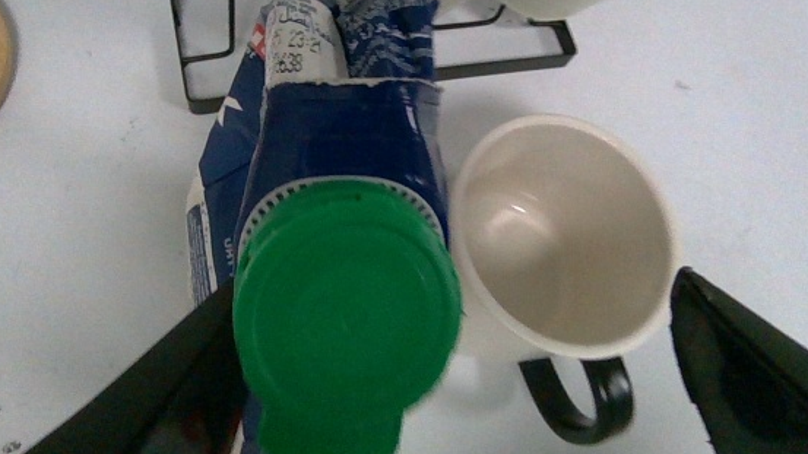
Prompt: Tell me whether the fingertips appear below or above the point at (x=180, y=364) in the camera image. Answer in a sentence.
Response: The fingertips appear above the point at (x=180, y=364) in the camera image.

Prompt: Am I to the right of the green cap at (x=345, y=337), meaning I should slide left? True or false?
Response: True

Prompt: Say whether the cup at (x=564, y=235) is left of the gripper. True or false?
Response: False

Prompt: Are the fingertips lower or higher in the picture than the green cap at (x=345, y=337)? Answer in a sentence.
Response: The fingertips are higher in the picture.

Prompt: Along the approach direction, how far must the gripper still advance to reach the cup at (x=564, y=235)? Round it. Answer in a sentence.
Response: In the pointing direction, the distance still to close between the jaws and the cup at (x=564, y=235) is 0.16 m.

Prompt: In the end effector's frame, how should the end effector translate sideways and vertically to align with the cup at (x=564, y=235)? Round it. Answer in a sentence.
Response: To center the cup at (x=564, y=235) on the tool axis, the gripper moves 0.07 m to the right and 0.12 m down.

